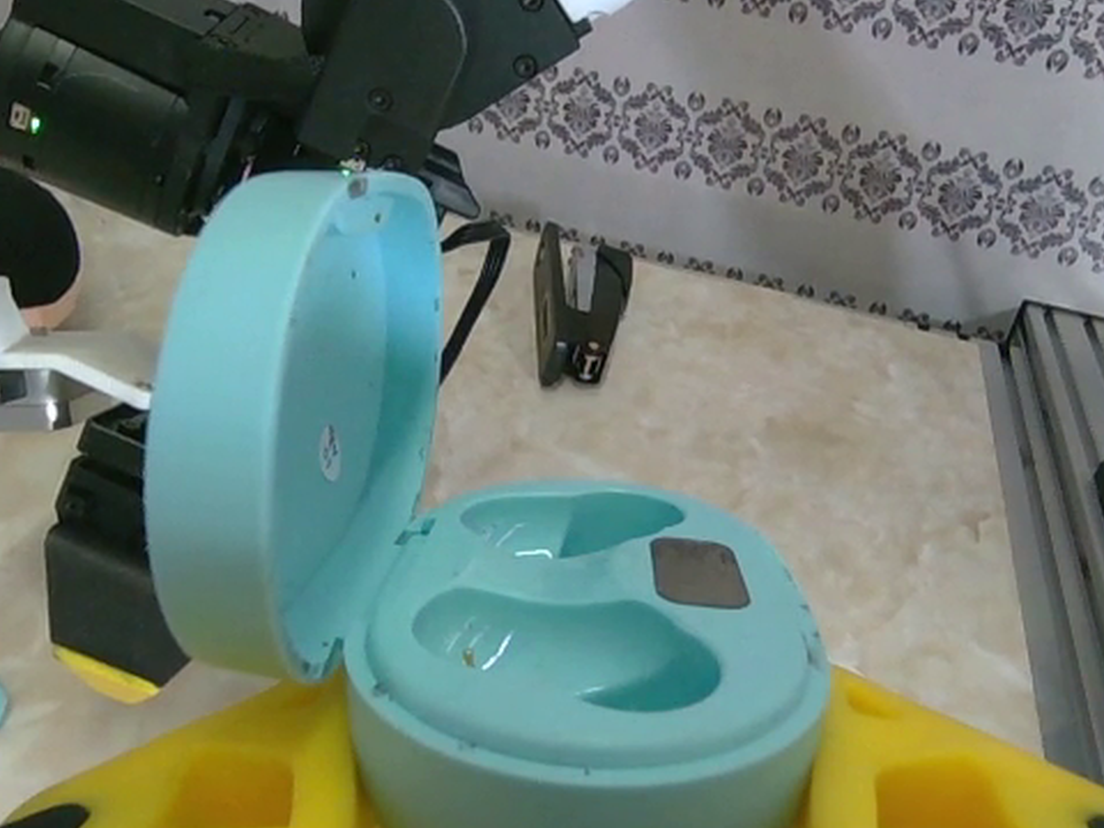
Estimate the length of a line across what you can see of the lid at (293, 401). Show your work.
Real size ≈ 3.8 cm
Endpoints: (255, 671), (327, 173)
Size in pixels = √((327 − 255)² + (671 − 173)²) = 503 px
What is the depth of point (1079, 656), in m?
0.411
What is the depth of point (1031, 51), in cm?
61.2
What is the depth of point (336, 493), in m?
0.085
